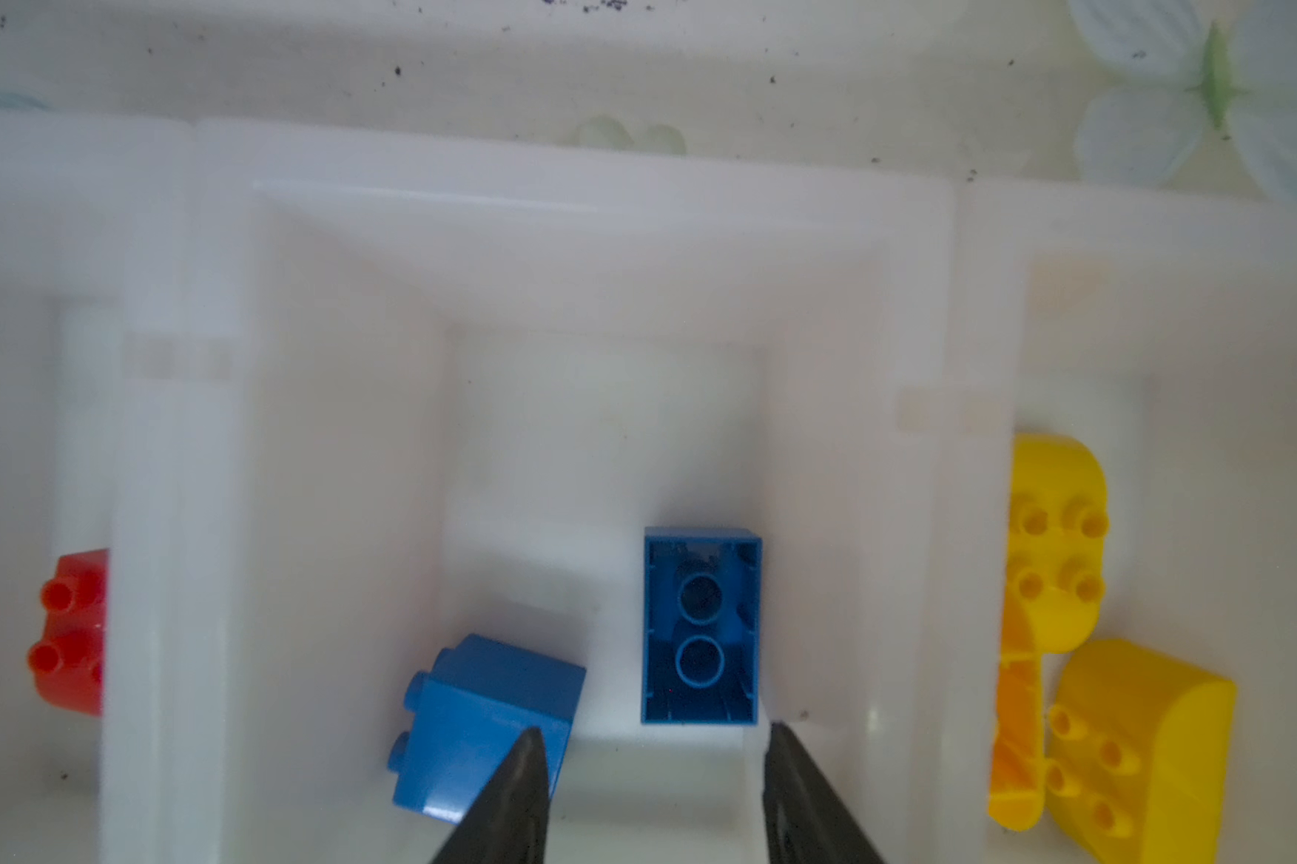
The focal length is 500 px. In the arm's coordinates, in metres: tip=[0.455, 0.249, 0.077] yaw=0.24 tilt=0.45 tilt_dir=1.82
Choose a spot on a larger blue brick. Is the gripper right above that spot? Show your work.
Larger blue brick: pixel (701, 562)
Where the gripper would land: (660, 658)
Error right in the image ≈ 0.010 m
Error up in the image ≈ 0.025 m
Image right, in the arm's axes = (cos(yaw), sin(yaw)) = (cos(0.24), sin(0.24)) = (0.971, 0.238)
Image up, in the arm's axes = (-sin(yaw), cos(yaw)) = (-0.238, 0.971)
Move = error right × image right + error up × image up = 0.010 × (0.971, 0.238) + 0.025 × (-0.238, 0.971) = (0.004, 0.027) m
Goal = tip + move = (0.455, 0.249) + (0.004, 0.027) = (0.459, 0.276) m
Distance to move = √(0.004² + 0.027²) = 0.027 m
Lined up (within 0.02 m)? 0.027 ≥ 0.02, so no
